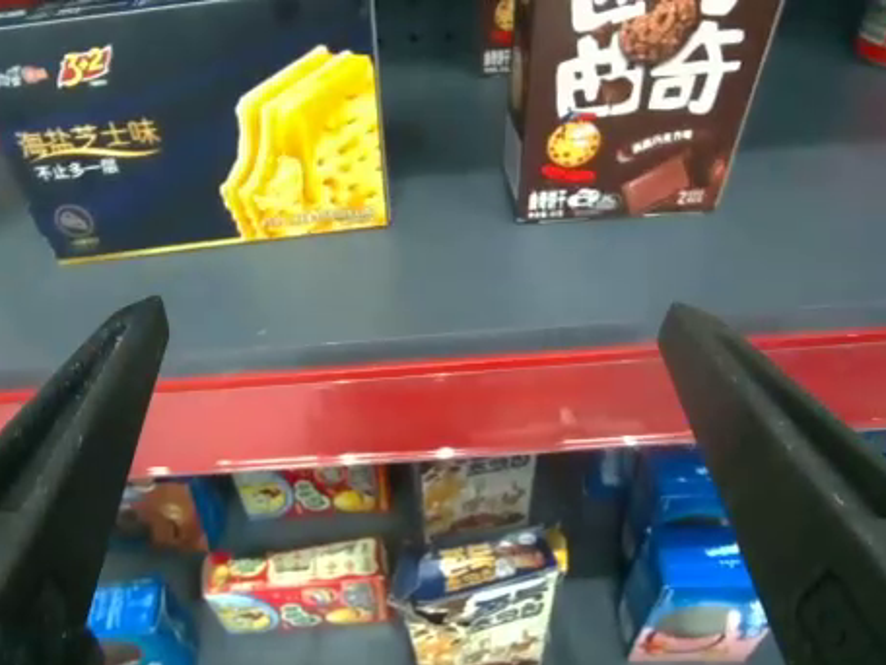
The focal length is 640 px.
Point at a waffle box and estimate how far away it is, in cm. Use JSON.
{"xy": [473, 590], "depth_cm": 44.6}
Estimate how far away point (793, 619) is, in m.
0.085
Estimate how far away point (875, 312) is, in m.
0.243
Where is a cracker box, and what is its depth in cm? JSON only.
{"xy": [179, 109], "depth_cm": 25.6}
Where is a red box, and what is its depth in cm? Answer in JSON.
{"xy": [313, 586], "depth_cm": 54.4}
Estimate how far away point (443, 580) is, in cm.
45.5
